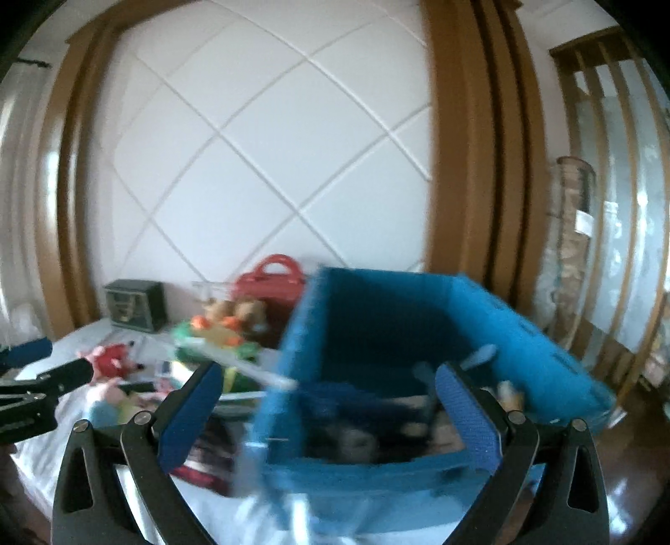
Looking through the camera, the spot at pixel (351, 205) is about 32.8 inches away.
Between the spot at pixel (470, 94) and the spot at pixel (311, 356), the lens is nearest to the spot at pixel (311, 356).
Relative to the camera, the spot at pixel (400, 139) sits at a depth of 30.1 inches.
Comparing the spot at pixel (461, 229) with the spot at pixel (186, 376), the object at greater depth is the spot at pixel (461, 229).
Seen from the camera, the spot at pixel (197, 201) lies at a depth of 31.7 inches.
